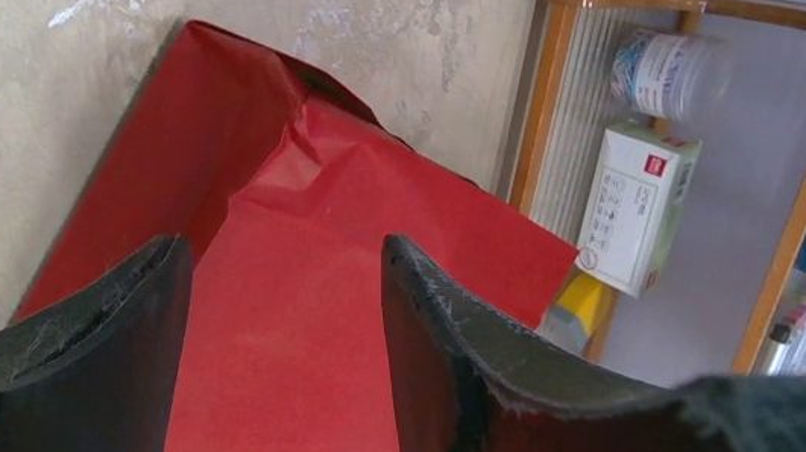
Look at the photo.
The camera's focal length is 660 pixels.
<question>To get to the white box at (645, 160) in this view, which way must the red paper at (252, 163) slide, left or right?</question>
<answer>right</answer>
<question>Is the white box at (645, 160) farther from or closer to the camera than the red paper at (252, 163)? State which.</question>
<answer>farther</answer>
